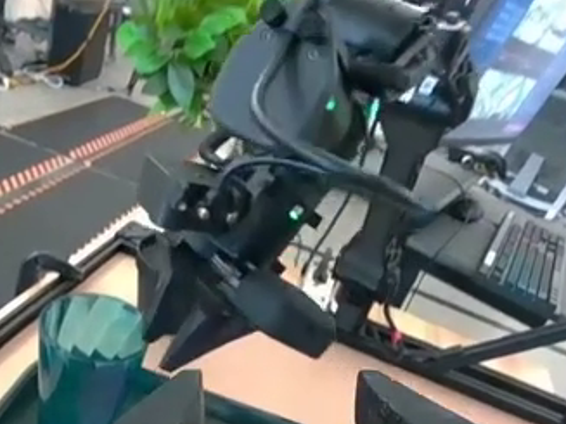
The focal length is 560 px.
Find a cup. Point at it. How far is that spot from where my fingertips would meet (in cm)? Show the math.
Where the fingertips would meet: pixel (282, 395), depth ≈ 11.0 cm
Cup: pixel (96, 386), depth ≈ 47.0 cm
Forward = object depth - fingertip depth = 47.0 - 11.0 = 36.0 cm
Right of the fingertips ≈ -12.2 cm
Down from the fingertips ≈ 5.6 cm
Distance = √(forward² + right² + down²) = √(36.0² + (-12.2)² + 5.6²) = 38.4 cm
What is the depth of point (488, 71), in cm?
105.5
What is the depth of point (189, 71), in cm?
58.3
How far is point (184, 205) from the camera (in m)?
0.335
